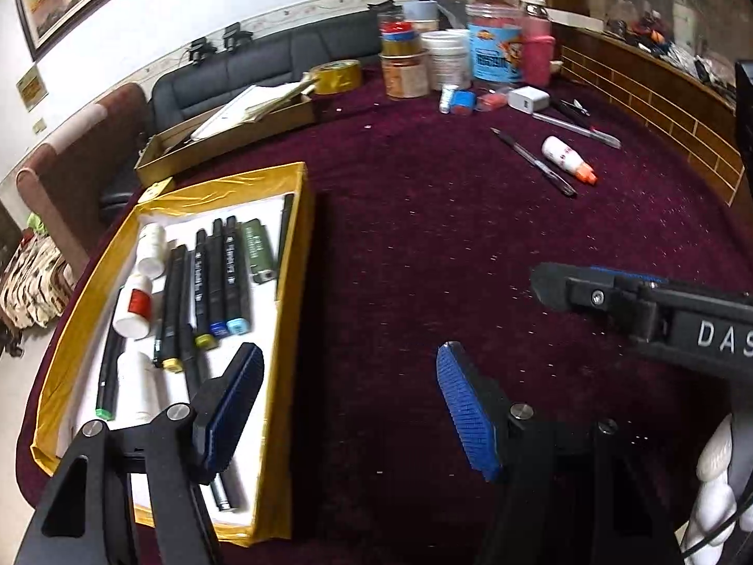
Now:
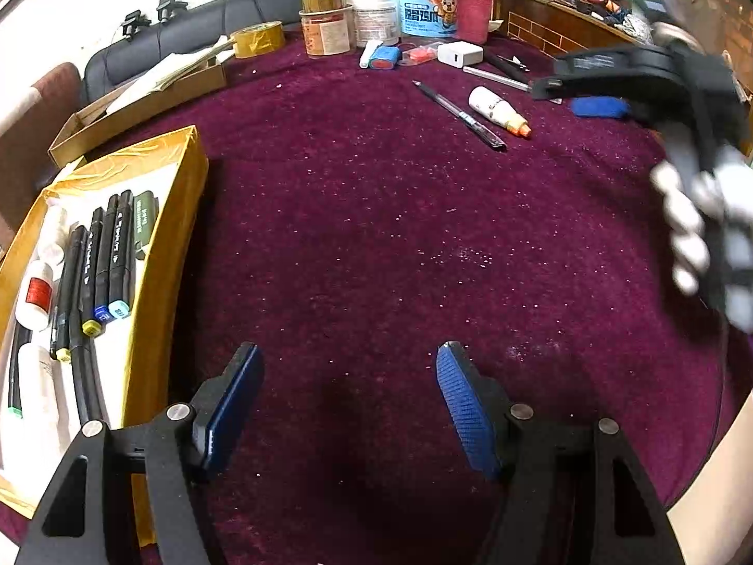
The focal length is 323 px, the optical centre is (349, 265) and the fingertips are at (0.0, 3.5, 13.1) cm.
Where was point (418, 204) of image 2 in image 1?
[507, 245]
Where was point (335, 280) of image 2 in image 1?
[445, 310]
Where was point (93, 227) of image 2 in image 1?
[200, 248]
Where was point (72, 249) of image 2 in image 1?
[176, 266]
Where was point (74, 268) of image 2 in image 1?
[180, 284]
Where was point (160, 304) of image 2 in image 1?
[290, 325]
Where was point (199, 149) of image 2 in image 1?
[309, 184]
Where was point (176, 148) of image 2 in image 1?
[283, 181]
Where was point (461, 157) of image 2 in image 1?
[540, 203]
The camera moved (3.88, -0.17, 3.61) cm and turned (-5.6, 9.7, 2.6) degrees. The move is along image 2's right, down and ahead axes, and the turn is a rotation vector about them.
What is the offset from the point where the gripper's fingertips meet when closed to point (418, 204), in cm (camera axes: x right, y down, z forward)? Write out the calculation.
Same point in image 1: (507, 245)
Lens distortion: too large to triangulate
Depth by eye ≈ 22.3 cm
Right of the camera ≈ 4.9 cm
Down from the camera ≈ -4.3 cm
From the fingertips = (right, down, depth) - fingertips = (4.9, -4.3, 22.3) - (0.0, 3.5, 13.1) = (4.9, -7.8, 9.2) cm
Between the fingers? no
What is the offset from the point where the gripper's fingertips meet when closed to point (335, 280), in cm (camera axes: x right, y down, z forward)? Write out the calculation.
Same point in image 1: (445, 310)
Lens distortion: too large to triangulate
Depth by eye ≈ 19.0 cm
Right of the camera = (x - centre x) · depth / focal length = (335 - 349) · 19.0 / 323 = -0.8 cm
Down from the camera = (y - centre y) · depth / focal length = (280 - 265) · 19.0 / 323 = 0.9 cm
From the fingertips = (right, down, depth) - fingertips = (-0.8, 0.9, 19.0) - (0.0, 3.5, 13.1) = (-0.8, -2.6, 5.9) cm
Between the fingers? no
